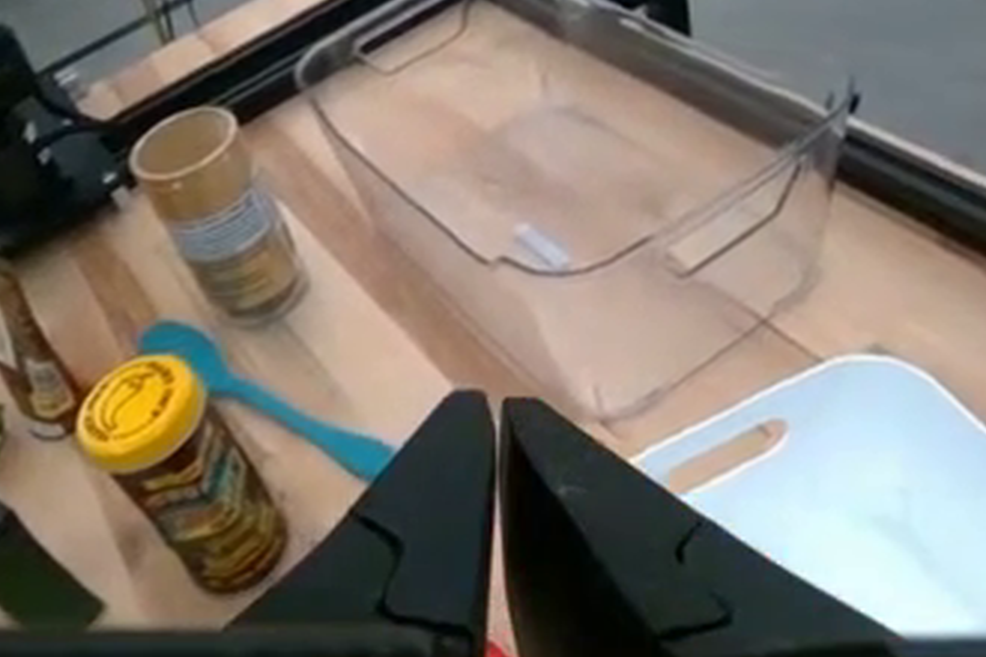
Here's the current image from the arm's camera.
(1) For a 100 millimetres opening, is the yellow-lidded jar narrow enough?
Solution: yep
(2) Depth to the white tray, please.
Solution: 359 millimetres
